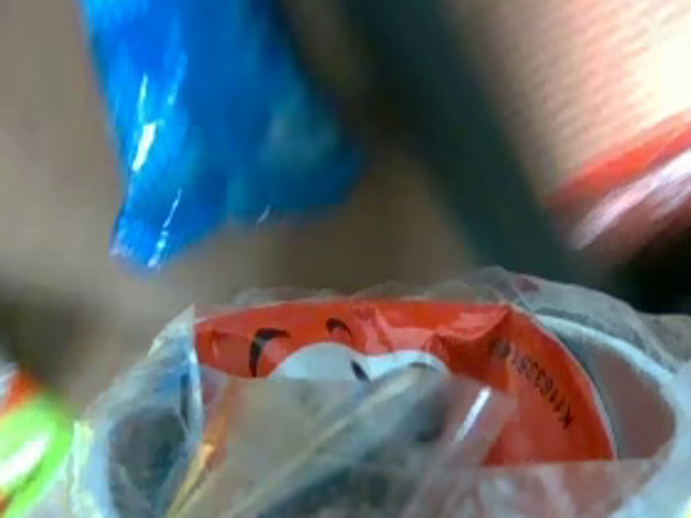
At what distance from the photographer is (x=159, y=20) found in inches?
7.23

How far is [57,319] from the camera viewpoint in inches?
7.98

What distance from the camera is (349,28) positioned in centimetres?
20.8

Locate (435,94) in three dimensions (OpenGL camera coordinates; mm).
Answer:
(23, 41, -208)

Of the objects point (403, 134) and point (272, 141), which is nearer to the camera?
point (272, 141)

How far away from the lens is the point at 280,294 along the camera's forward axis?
8.07 inches

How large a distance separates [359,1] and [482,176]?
0.177 feet

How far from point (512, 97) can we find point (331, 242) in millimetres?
63

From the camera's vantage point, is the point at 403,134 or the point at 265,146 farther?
the point at 403,134

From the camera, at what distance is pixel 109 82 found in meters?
0.186

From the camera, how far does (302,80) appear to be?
191 millimetres

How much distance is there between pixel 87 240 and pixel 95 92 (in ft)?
0.120

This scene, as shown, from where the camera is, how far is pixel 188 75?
0.600ft

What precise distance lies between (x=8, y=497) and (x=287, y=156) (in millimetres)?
97

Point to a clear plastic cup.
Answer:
[386,504]

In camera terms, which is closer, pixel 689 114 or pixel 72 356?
pixel 689 114

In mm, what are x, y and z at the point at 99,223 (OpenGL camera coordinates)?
(-61, 8, -204)

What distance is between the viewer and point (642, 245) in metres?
0.168
